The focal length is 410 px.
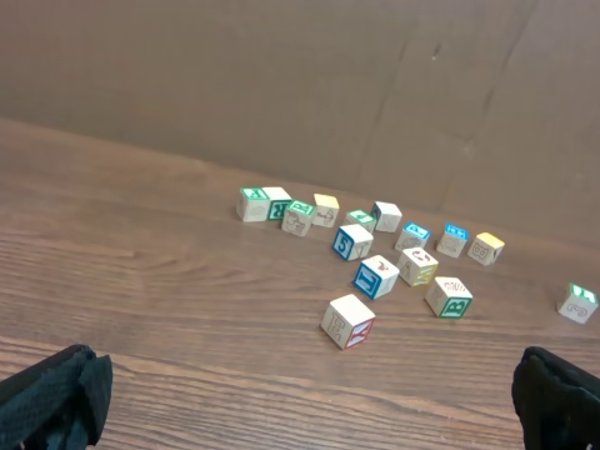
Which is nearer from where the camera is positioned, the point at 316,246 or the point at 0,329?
the point at 0,329

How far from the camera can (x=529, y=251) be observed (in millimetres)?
620

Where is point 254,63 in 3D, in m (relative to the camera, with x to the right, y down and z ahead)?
(-0.063, -0.225, 0.564)

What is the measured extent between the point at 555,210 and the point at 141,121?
2.231 feet

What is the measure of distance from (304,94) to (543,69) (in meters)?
0.33

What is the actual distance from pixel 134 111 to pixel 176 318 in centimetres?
39.4

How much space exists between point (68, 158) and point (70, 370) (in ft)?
1.69

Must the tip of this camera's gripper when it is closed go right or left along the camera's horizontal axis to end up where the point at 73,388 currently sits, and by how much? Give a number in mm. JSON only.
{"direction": "left", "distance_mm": 47}

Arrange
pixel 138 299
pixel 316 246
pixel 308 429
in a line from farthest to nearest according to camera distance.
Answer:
pixel 316 246
pixel 138 299
pixel 308 429

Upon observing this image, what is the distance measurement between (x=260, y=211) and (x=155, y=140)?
24.7cm

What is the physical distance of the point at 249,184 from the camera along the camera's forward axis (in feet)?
1.91

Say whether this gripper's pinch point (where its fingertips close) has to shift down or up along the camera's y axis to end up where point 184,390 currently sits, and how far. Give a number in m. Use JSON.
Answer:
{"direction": "down", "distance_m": 0.080}

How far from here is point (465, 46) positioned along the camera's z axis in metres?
0.55

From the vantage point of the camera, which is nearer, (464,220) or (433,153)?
(433,153)

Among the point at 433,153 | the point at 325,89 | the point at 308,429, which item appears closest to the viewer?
the point at 308,429

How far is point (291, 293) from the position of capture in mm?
395

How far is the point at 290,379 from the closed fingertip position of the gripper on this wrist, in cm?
22.8

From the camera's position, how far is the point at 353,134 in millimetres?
609

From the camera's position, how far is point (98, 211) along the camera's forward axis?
0.43m

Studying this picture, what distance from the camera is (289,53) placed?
0.56 m

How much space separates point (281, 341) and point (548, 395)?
0.28m

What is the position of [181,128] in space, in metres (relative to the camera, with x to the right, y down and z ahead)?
(-0.178, -0.146, 0.613)

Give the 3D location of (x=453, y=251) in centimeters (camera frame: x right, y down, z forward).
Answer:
(20.3, 3.6, 53.9)

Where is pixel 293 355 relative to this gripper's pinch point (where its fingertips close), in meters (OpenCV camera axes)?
(-0.004, 0.072, 0.233)

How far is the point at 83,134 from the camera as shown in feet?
2.05

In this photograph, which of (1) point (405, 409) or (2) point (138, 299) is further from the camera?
(2) point (138, 299)

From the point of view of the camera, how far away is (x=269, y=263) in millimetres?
429
